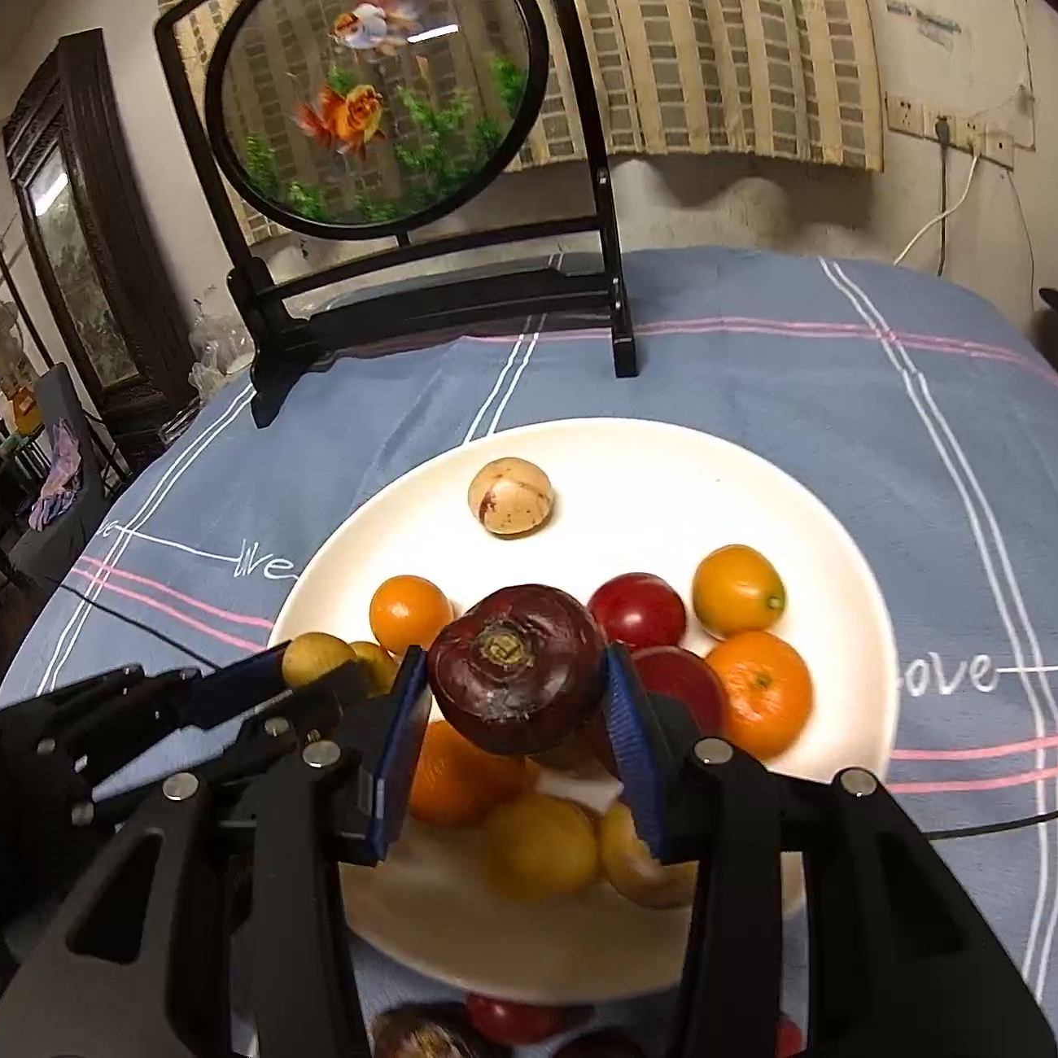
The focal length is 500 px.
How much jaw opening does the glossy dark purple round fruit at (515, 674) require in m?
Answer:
0.039 metres
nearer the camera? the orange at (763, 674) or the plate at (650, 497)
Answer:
the orange
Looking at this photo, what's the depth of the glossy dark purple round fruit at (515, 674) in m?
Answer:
0.105 metres
